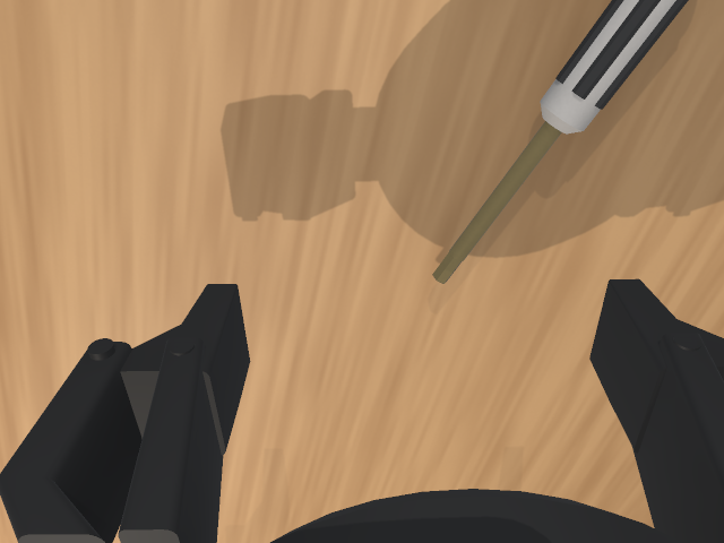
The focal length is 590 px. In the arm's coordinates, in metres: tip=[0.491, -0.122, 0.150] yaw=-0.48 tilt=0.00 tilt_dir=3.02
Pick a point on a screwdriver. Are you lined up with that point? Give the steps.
Screwdriver: pixel (575, 100)
Spot straight below the gripper: (408, 208)
Gap right in the picture: about 0.041 m
Gap up in the picture: about 0.037 m
Picture right, in the arm's axes = (cos(yaw), sin(yaw)) = (cos(-0.48), sin(-0.48)) = (0.887, -0.462)
Picture up, in the arm's axes = (-sin(yaw), cos(yaw)) = (0.462, 0.887)
Move = gap right * picture right + gap up * picture up = 0.041 * (0.887, -0.462) + 0.037 * (0.462, 0.887) = (0.053, 0.014) m
Goal = tip + move = (0.491, -0.122) + (0.053, 0.014) = (0.544, -0.108) m
Length of the move = sqrt(0.053^2 + 0.014^2) = 0.055 m
Lined up (within 0.02 m)? 0.055 >= 0.02, so no
